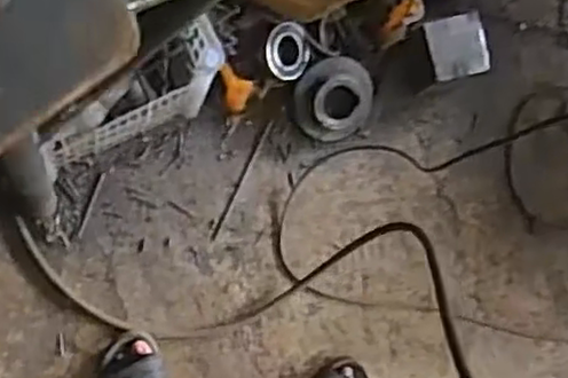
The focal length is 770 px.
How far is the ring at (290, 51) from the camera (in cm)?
124.4
